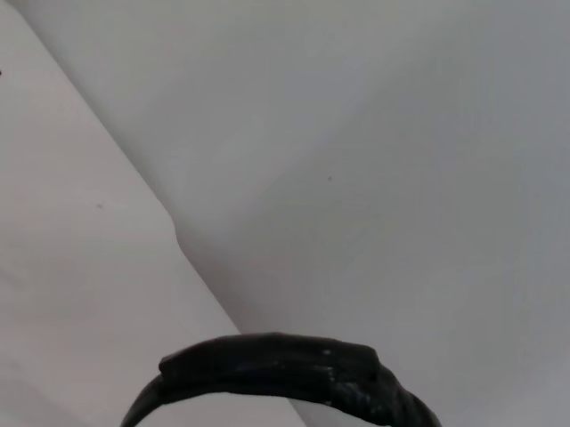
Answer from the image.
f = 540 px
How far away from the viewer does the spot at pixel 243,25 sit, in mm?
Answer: ~595 mm
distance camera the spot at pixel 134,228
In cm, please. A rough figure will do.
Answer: ~53 cm
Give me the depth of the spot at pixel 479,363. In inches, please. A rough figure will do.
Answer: ~18 in
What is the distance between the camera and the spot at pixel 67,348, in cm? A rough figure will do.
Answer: ~35 cm
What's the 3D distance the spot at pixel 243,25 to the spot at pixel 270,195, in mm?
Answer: ~194 mm
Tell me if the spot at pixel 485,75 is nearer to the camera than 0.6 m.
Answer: Yes
